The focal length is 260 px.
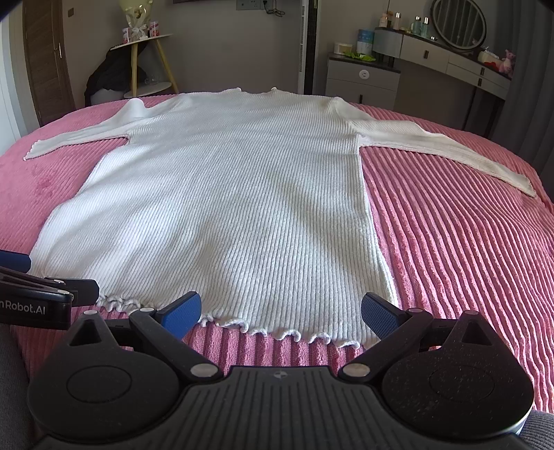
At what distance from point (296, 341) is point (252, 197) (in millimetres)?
169

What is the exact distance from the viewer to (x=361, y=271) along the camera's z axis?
0.713 feet

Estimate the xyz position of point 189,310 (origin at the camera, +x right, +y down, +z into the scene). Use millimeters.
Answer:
(-45, 38, 120)

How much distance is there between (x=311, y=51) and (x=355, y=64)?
0.314 m

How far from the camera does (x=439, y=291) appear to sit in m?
0.204

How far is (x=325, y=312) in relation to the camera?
19.3 cm

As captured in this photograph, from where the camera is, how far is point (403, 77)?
4.641ft

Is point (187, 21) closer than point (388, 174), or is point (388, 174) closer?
point (388, 174)

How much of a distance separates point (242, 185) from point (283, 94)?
370mm

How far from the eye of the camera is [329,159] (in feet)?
1.083

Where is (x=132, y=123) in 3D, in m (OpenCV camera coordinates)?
(-0.295, -0.220, 0.419)

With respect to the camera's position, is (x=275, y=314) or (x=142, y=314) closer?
(x=142, y=314)

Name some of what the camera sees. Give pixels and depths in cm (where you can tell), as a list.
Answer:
- pink bedspread (467,260): 23.6 cm
- yellow-legged side table (149,62): 157.3 cm
- round mirror (456,24)

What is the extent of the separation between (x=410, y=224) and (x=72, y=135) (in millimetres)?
706

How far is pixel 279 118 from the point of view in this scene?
43.9 cm

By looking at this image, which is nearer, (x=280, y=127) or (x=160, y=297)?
(x=160, y=297)

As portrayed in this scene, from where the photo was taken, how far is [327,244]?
9.49 inches

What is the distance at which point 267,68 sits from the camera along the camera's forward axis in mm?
1611
